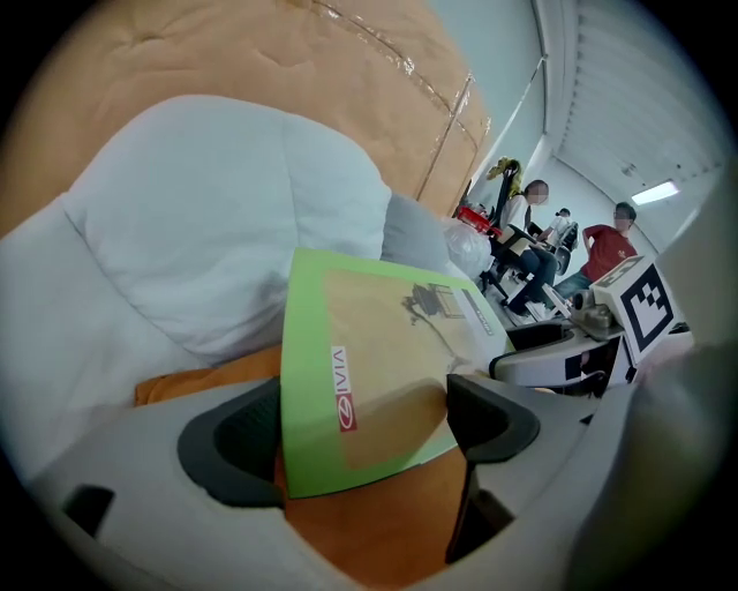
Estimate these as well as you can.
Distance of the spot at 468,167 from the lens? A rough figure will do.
62 cm
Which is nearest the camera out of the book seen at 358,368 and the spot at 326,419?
the spot at 326,419
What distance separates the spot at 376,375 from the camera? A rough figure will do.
10 cm
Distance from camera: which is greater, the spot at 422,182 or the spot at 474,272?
the spot at 474,272
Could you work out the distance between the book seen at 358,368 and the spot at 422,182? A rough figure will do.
63 cm
